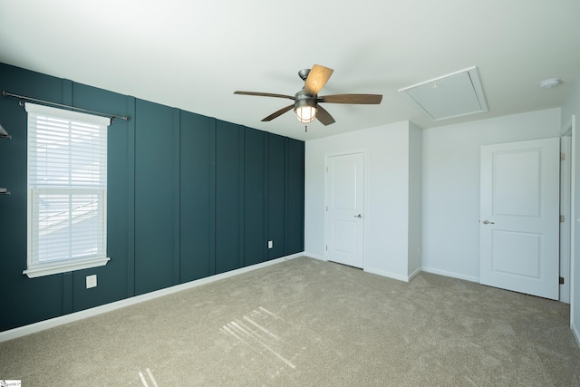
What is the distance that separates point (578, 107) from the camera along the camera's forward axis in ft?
7.75

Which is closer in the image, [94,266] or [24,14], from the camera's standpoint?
[24,14]

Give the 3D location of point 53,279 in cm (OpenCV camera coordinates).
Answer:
(-233, 85, 241)

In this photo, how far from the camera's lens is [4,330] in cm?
218

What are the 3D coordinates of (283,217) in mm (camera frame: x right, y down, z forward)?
(-134, 481, 4820)

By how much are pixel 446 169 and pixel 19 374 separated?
17.4 ft

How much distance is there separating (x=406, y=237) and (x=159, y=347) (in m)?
3.40

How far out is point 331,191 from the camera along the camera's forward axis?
4.80m

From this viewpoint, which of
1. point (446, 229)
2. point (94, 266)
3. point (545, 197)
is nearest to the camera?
point (94, 266)

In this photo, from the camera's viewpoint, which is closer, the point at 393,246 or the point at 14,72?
the point at 14,72

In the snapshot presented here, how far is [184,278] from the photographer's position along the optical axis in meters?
3.38

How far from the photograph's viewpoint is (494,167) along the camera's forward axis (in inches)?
138

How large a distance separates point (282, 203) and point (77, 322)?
325cm

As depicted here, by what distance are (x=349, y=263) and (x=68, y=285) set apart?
153 inches

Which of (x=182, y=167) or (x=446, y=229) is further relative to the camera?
(x=446, y=229)

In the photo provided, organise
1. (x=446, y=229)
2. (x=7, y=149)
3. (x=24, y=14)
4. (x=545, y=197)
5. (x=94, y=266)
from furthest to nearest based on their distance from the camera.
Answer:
(x=446, y=229)
(x=545, y=197)
(x=94, y=266)
(x=7, y=149)
(x=24, y=14)

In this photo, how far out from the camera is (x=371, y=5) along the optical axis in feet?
4.89

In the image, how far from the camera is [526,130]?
3.36 metres

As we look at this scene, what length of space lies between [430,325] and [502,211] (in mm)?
2158

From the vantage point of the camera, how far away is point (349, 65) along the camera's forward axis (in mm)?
2150

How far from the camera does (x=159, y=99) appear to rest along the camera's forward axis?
3010 mm

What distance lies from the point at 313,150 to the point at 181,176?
2.70 m

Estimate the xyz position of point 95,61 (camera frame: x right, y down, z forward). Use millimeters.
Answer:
(-1695, -1153, 2139)
